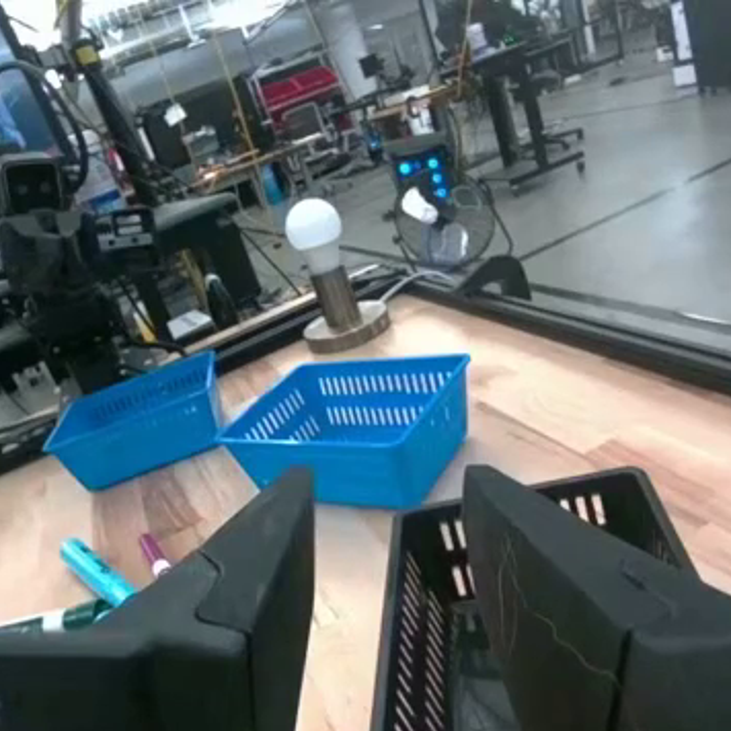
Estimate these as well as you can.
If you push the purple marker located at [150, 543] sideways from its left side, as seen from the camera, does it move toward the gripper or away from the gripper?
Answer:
Toward the gripper
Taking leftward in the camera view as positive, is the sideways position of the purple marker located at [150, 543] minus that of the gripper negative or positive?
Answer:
Positive
